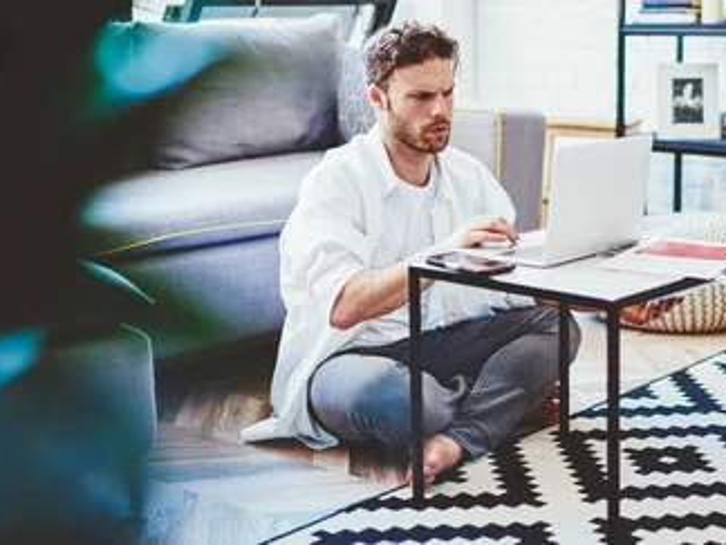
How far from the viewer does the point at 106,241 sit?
0.77 ft

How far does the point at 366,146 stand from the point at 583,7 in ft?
8.10

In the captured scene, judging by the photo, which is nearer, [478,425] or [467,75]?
[478,425]

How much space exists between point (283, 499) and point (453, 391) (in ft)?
1.27

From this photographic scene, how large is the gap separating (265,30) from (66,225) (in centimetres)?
330

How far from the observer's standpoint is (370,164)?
2.58 metres

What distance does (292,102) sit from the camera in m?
3.77

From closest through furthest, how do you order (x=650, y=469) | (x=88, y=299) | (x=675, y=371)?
(x=88, y=299) < (x=650, y=469) < (x=675, y=371)

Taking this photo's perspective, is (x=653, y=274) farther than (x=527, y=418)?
No

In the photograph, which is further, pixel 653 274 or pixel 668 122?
pixel 668 122

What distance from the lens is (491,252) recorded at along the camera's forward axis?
2.31 m

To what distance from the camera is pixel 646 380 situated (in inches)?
127

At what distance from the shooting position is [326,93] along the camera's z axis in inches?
156

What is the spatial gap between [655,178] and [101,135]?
470 cm

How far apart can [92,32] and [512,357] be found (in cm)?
248

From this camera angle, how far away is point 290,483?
262 centimetres

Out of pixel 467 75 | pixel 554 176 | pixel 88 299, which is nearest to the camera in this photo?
pixel 88 299

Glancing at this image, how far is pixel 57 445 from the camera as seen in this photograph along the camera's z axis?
255 millimetres

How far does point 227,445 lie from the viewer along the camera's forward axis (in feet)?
9.38

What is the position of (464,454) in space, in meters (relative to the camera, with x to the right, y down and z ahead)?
(0.19, 0.33, 2.63)

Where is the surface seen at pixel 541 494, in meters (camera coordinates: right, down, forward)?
(0.31, 0.38, 2.47)

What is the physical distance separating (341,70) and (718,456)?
5.77 ft

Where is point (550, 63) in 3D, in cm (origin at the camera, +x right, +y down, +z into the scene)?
(65, -73, 499)
